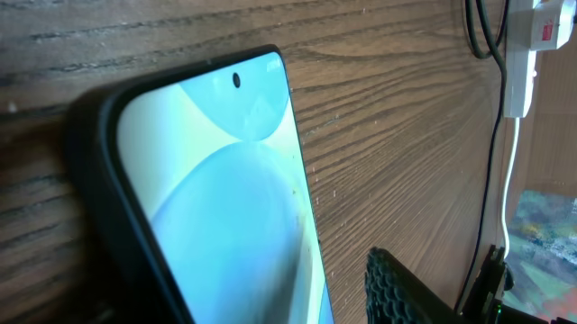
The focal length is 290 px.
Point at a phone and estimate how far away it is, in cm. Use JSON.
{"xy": [183, 153], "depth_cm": 6.9}
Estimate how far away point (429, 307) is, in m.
0.064
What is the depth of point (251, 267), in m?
0.090
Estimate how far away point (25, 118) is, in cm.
5.9
